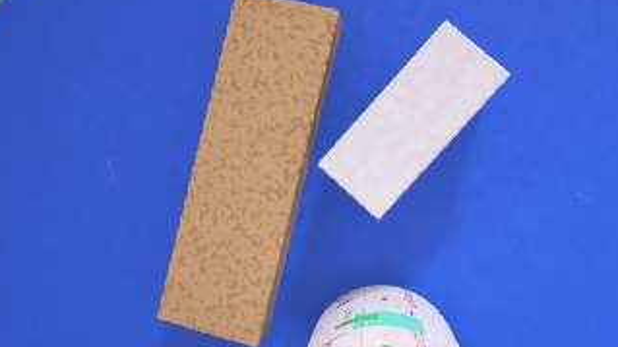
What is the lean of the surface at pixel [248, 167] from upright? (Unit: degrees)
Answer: 90
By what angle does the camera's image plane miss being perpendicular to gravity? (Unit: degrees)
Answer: 8
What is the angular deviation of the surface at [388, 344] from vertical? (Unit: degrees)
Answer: 0
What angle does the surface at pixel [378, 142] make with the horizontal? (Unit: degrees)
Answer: 0
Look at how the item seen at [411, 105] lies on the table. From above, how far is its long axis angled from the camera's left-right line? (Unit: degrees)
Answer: 48
